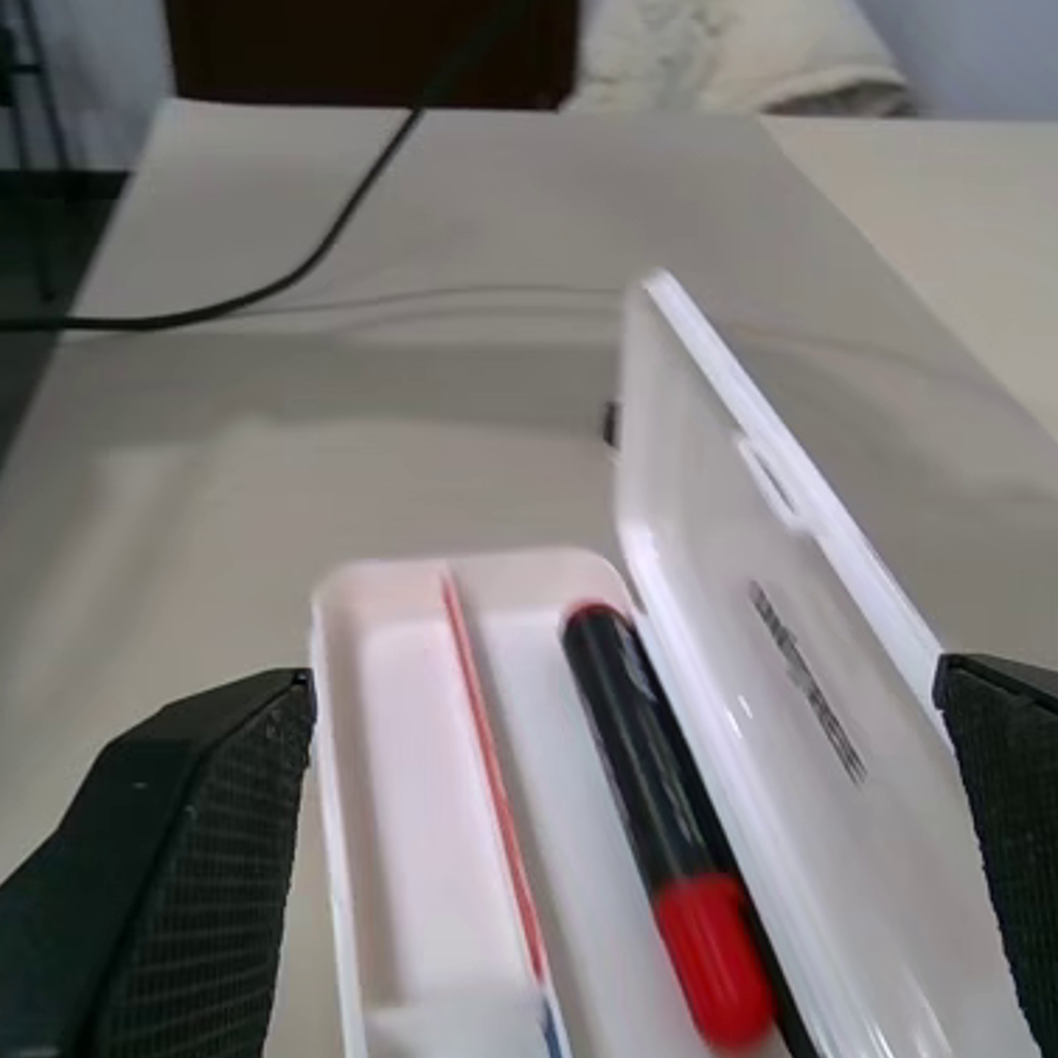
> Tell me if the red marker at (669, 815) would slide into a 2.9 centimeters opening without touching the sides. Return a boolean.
True
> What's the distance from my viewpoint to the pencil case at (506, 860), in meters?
Depth: 0.258 meters.
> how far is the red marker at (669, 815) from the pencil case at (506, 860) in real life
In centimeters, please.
About 4.0 centimeters.
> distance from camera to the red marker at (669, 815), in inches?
The camera is 9.7 inches from the red marker at (669, 815).
